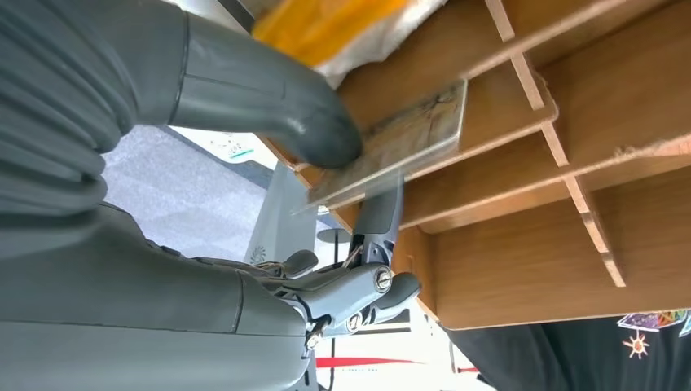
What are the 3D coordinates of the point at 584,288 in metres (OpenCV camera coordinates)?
(0.138, 0.051, 0.200)

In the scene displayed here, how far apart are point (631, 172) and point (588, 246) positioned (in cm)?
5.1

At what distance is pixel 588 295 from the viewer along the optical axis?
0.197 m

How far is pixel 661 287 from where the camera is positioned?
0.182 m

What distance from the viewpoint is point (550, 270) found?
0.213m

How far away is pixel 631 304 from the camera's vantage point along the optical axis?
185mm

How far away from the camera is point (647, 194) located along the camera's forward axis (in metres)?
0.203

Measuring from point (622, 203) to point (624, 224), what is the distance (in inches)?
0.55

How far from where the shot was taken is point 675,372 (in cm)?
62.9

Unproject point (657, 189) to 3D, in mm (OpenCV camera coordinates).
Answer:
(182, -6, 202)

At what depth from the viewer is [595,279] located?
0.198 meters

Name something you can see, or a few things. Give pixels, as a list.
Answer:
- room key (392, 147)
- box (414, 137)

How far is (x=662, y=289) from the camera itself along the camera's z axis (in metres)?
0.181
